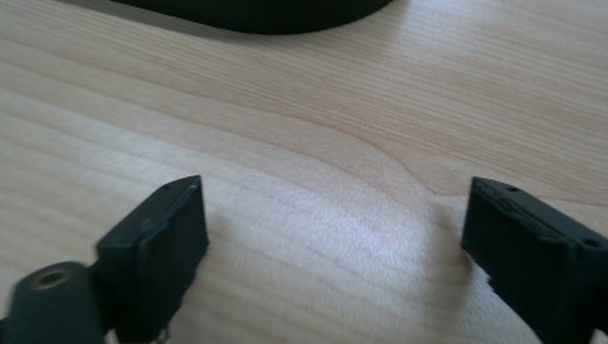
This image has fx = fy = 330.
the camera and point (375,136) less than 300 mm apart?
yes
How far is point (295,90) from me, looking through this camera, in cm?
12.7 cm, roughly.
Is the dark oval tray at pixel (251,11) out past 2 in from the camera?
yes
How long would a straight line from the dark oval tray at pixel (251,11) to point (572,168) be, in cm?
approx 13.2 cm
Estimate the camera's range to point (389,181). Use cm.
11.2 cm or so.
